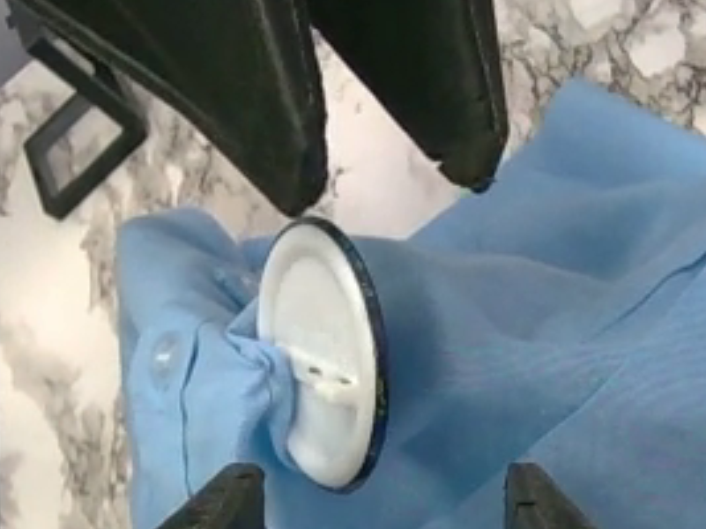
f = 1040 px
- Is the spot at pixel column 146, row 22 farther from the camera than the spot at pixel column 643, row 165?
a: No
b: Yes
- a
- Quick one: depth of the brooch near column 318, row 355?
a: 15.9 centimeters
b: 4.3 centimeters
c: 8.2 centimeters
d: 30.8 centimeters
- a
- Is the spot at pixel column 694, row 167 further away from the camera than the spot at pixel column 368, row 326?
a: No
b: Yes
- b
- Could you work out the distance between the spot at pixel column 371, row 122 and the spot at pixel column 643, row 165?
a: 14.8 centimeters
b: 64.3 centimeters
c: 30.8 centimeters
d: 7.1 centimeters
- a
- Looking at this photo, what's the depth of the spot at pixel column 382, row 9?
a: 8.0 centimeters
b: 17.5 centimeters
- b
- Out of the spot at pixel column 318, row 120 and the spot at pixel column 371, row 122, which is closer in?
a: the spot at pixel column 318, row 120
b: the spot at pixel column 371, row 122
- a
- How distant is the brooch near column 318, row 355 from the spot at pixel column 146, row 22?
a: 61.6 centimeters
b: 6.0 centimeters
c: 13.1 centimeters
d: 28.4 centimeters
- b
- Measure the spot at pixel column 694, row 167 to the spot at pixel column 368, row 326, straight line.
a: 210.4 centimeters
b: 47.8 centimeters
c: 22.8 centimeters
d: 100.2 centimeters
- c
